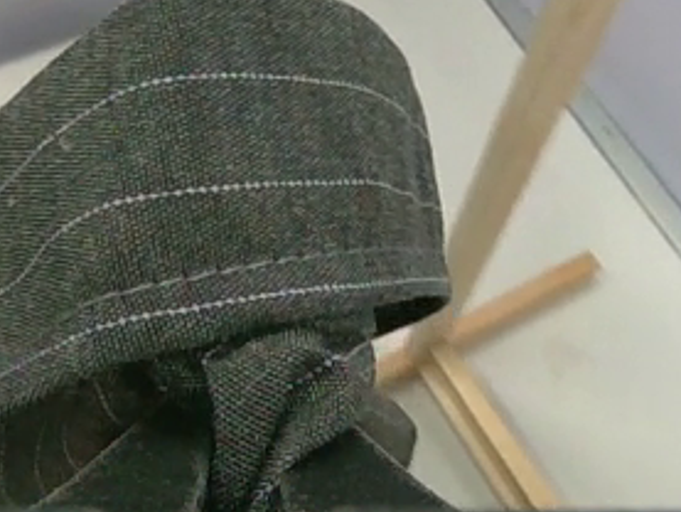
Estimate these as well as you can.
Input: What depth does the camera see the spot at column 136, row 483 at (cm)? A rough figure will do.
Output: 8
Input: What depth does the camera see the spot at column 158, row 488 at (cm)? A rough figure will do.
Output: 8
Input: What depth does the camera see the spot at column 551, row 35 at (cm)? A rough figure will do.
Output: 36
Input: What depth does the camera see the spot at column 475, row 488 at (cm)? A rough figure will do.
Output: 59
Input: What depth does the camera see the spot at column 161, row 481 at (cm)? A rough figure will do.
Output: 8
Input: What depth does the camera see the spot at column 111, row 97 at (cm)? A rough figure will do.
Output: 9
